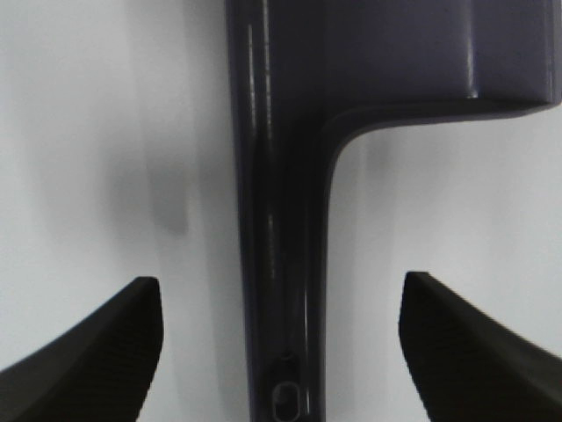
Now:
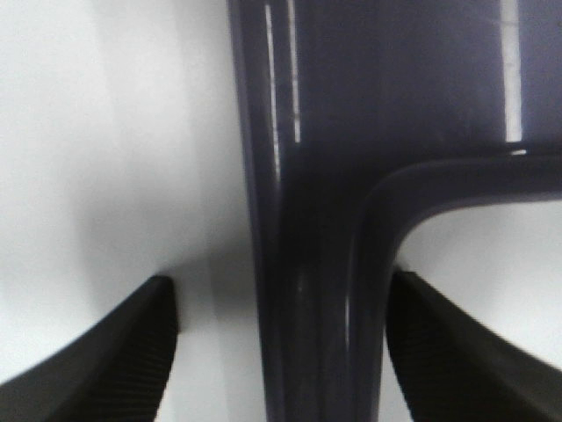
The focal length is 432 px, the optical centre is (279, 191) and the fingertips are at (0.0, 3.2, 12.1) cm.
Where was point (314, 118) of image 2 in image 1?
[280, 74]
